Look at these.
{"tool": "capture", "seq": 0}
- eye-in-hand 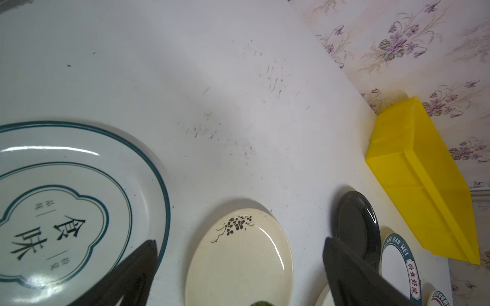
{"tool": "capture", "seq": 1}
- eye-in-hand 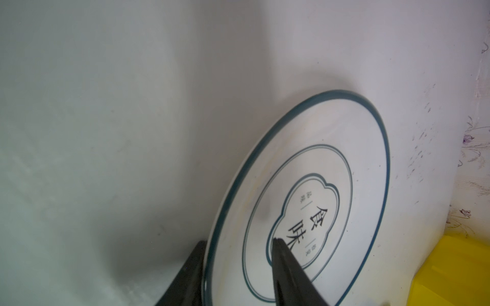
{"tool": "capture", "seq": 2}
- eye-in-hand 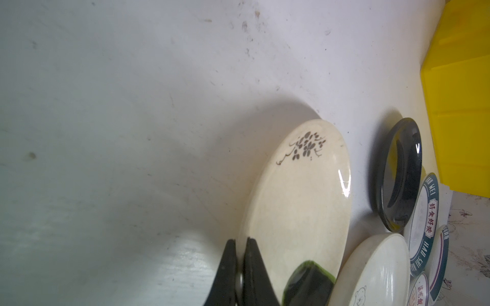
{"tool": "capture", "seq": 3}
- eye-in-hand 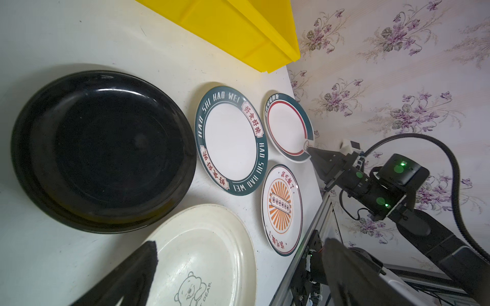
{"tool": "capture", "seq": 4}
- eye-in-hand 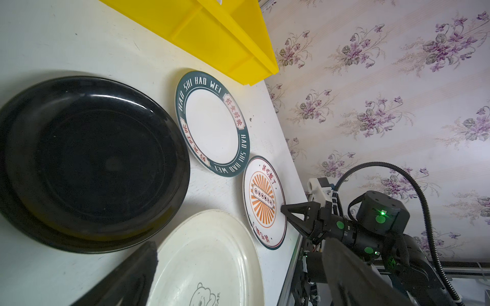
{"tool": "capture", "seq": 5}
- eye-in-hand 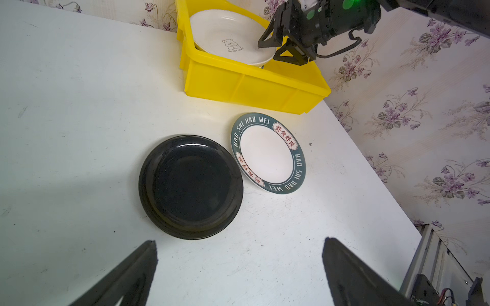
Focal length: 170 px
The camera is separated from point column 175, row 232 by 0.213m.
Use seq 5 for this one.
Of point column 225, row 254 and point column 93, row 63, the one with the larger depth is point column 93, row 63.
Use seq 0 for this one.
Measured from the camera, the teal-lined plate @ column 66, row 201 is 0.157m away.
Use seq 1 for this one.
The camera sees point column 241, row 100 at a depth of 0.090m.
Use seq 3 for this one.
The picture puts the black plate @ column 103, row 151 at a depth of 0.166m.
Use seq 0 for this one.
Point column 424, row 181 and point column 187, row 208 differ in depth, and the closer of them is point column 187, row 208.
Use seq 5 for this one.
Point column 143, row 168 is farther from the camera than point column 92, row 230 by 0.041m.
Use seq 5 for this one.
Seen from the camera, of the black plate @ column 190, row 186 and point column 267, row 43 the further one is point column 267, row 43.
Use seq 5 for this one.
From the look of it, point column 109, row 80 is 0.292m from the camera.
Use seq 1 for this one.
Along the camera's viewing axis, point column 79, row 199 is 0.063m out.
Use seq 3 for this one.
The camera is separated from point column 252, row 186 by 0.315m.
